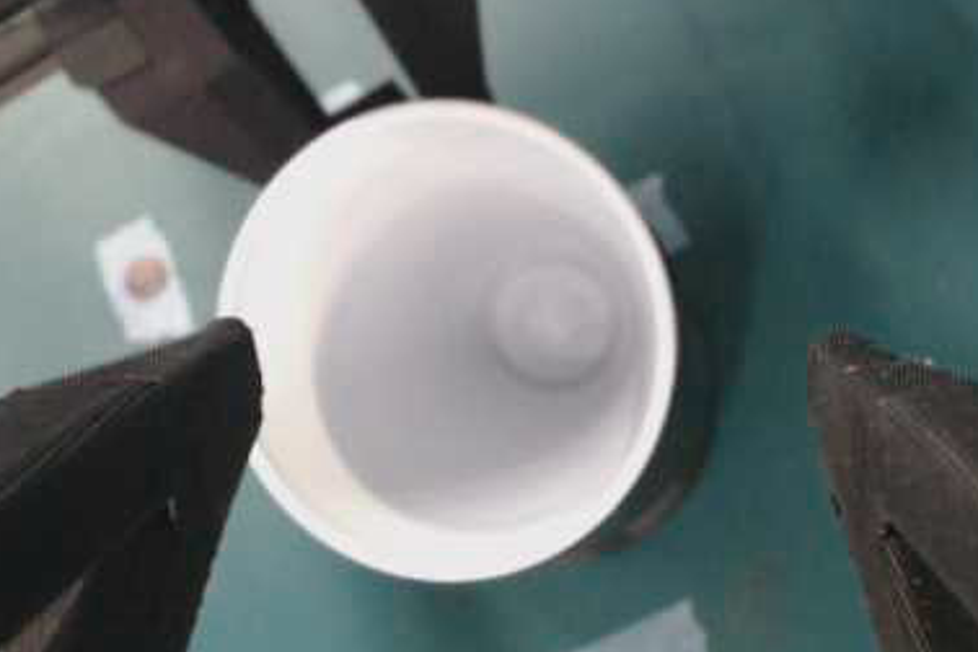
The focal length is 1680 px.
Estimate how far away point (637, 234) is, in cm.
27.2
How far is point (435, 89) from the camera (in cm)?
29.2
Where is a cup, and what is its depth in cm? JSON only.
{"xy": [459, 355], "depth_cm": 35.0}
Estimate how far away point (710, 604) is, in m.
0.35
